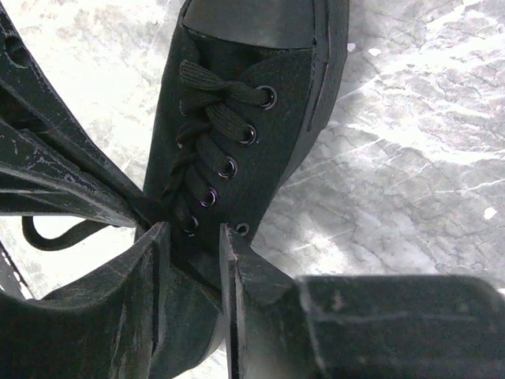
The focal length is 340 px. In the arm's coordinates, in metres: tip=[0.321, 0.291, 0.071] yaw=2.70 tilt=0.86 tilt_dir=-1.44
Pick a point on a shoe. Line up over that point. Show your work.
Shoe: at (252, 76)
Where the gripper would land: (204, 226)
Error right in the image ≈ 0.020 m
Error up in the image ≈ 0.064 m
Image right, in the arm's axes = (cos(yaw), sin(yaw)) = (cos(2.70), sin(2.70)) = (-0.904, 0.427)
Image up, in the arm's axes = (-sin(yaw), cos(yaw)) = (-0.427, -0.904)
Move = error right × image right + error up × image up = 0.020 × (-0.904, 0.427) + 0.064 × (-0.427, -0.904) = (-0.045, -0.049) m
Goal = tip + move = (0.321, 0.291) + (-0.045, -0.049) = (0.276, 0.242) m
Distance to move = √((-0.045)² + (-0.049)²) = 0.067 m
Lined up before the move (within 0.02 m)? 0.067 ≥ 0.02, so no
